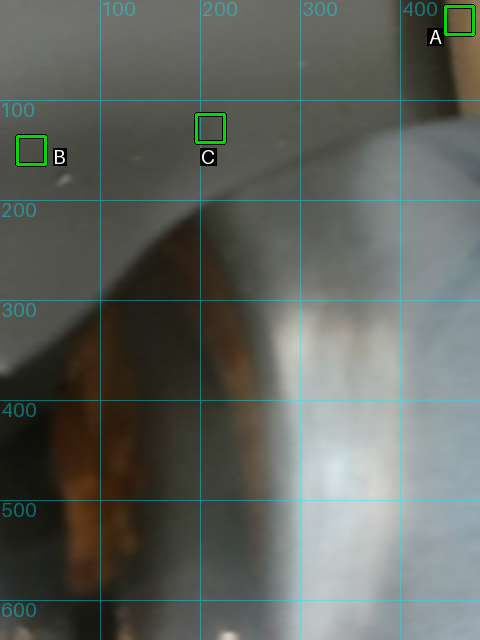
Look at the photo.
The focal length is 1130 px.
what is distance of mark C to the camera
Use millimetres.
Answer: Mark C sits about 141 mm away.
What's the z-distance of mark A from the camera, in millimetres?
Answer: 140 mm from the camera.
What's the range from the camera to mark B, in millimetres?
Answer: The camera is 132 mm from mark B.
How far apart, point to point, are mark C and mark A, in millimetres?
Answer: 34 mm
